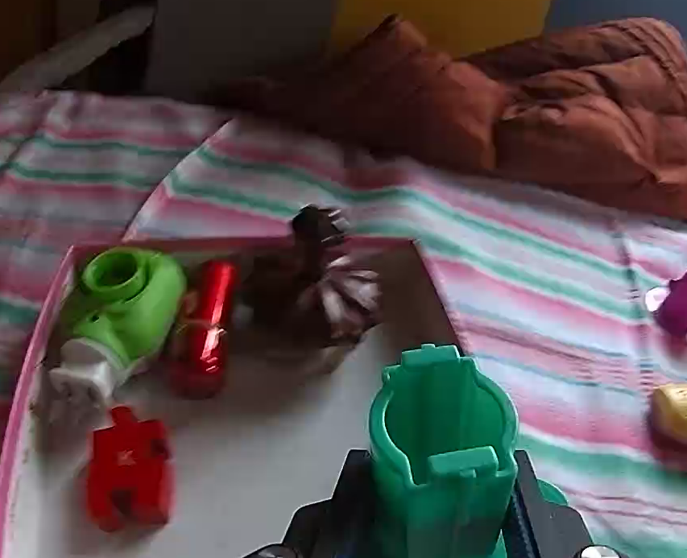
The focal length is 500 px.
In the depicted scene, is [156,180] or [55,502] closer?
[55,502]

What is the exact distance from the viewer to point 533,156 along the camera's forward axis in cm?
38.5

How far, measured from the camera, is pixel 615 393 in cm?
23.9

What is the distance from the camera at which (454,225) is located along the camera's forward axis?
0.331 m

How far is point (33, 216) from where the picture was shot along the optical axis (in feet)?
0.970

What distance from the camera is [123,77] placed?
0.927 meters

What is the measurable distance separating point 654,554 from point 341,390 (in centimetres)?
16.5

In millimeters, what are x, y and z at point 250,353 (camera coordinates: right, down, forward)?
(-43, 33, 225)

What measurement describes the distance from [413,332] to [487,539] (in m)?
0.161

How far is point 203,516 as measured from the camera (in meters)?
0.164

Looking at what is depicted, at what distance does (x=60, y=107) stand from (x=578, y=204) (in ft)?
1.660

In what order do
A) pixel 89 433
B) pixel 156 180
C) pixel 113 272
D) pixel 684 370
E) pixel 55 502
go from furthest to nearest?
pixel 156 180 → pixel 684 370 → pixel 113 272 → pixel 89 433 → pixel 55 502

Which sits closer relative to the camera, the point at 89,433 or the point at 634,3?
the point at 89,433

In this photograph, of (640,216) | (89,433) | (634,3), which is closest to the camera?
(89,433)

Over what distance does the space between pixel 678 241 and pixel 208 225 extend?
39.5 cm

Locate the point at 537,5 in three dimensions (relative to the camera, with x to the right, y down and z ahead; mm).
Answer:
(328, -518, 764)

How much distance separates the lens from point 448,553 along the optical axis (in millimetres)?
87

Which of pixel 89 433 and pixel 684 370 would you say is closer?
pixel 89 433

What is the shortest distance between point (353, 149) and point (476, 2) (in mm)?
590

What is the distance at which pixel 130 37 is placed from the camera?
809 millimetres

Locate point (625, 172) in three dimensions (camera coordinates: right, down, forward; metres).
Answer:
(0.250, -0.103, 0.390)

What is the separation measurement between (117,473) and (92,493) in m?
0.013

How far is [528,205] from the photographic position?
379 mm
